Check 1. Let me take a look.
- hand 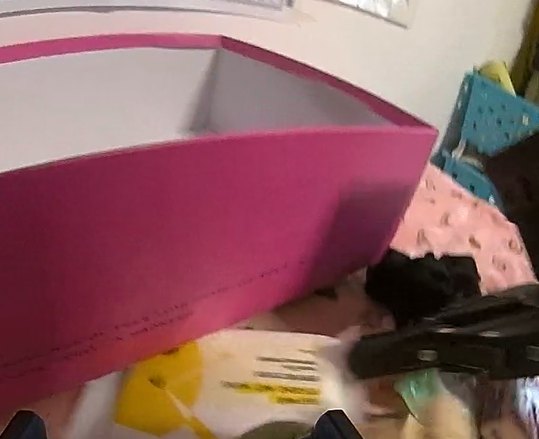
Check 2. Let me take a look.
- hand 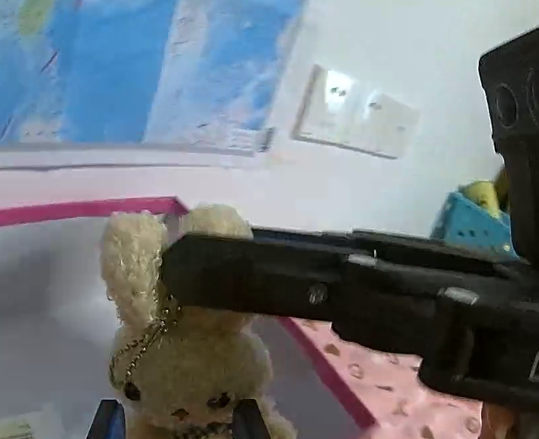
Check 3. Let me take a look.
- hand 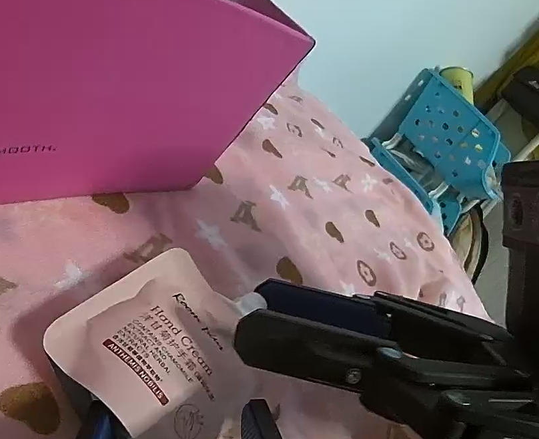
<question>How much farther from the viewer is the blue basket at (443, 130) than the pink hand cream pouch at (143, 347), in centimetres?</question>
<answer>65.7cm.</answer>
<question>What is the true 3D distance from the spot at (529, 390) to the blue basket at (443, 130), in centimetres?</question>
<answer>75.1cm.</answer>
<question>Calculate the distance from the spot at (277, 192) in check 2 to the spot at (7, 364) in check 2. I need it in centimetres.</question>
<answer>32.1cm.</answer>
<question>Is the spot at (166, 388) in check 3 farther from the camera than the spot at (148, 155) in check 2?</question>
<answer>No.</answer>
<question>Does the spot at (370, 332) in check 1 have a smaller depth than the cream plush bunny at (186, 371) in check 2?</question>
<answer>No.</answer>
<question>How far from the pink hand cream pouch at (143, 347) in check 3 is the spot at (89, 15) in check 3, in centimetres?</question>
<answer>10.1cm.</answer>
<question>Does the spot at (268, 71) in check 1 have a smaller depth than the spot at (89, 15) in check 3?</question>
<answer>No.</answer>
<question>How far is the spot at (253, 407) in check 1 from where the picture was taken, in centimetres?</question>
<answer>17.1cm.</answer>
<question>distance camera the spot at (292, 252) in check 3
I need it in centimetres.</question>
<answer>22.8cm.</answer>
